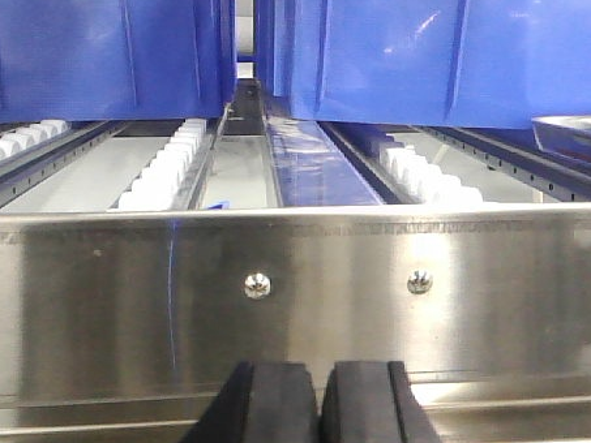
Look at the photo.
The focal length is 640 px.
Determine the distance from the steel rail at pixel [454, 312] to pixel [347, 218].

2.2 inches

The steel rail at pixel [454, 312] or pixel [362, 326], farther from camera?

the steel rail at pixel [454, 312]

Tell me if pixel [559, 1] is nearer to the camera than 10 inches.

no

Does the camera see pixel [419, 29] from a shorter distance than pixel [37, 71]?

yes

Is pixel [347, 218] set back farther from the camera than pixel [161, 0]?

no

